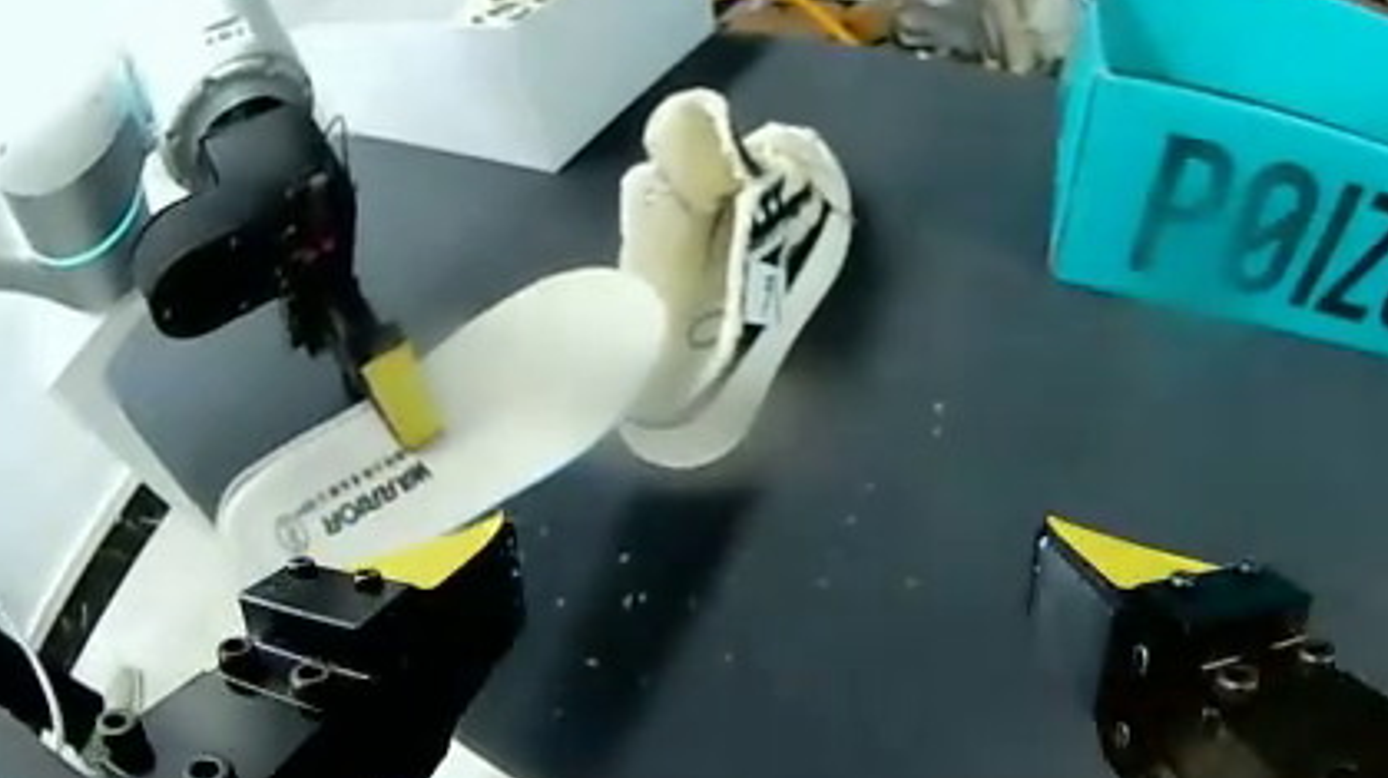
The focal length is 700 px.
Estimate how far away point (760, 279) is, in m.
0.38
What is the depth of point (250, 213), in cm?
23.4
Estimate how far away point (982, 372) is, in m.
0.39
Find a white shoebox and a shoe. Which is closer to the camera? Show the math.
White shoebox: pixel (525, 91), depth ≈ 51.9 cm
Shoe: pixel (783, 223), depth ≈ 40.1 cm
Depths: 40.1 < 51.9
Closer: shoe
